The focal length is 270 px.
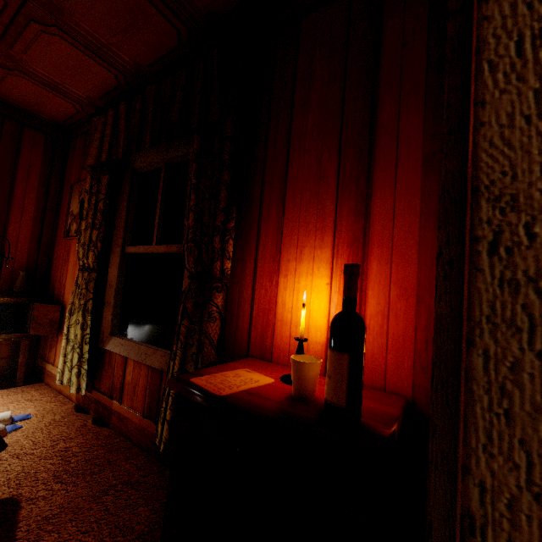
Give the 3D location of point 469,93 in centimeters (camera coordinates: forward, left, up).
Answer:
(61, -45, 40)

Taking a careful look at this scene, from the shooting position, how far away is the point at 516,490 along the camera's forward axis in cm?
40

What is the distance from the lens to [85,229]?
244 centimetres

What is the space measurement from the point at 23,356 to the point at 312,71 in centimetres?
364

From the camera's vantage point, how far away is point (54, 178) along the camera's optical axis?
10.7 ft

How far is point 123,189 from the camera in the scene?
240 centimetres

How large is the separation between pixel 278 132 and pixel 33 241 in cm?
321

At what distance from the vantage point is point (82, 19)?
1.86 meters

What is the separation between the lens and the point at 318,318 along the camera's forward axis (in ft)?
4.30

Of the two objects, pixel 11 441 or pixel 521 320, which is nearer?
pixel 521 320

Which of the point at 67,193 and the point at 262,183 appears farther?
the point at 67,193

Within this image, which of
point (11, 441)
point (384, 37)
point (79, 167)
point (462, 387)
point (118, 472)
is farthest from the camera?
point (79, 167)

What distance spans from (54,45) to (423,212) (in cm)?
290

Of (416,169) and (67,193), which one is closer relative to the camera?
(416,169)

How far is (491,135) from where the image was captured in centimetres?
46

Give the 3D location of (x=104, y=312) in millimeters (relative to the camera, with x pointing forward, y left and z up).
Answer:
(2320, 1425, -359)

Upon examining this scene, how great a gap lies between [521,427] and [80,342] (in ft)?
8.92

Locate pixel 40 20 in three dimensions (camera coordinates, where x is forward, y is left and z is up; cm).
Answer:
(189, 161, 174)

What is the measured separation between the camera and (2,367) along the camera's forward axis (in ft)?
9.63

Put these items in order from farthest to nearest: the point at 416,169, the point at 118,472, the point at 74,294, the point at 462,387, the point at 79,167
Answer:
the point at 79,167
the point at 74,294
the point at 118,472
the point at 416,169
the point at 462,387

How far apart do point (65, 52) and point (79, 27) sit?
0.36 metres

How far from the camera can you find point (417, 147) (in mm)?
1155

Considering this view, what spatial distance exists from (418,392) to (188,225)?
1.44 meters
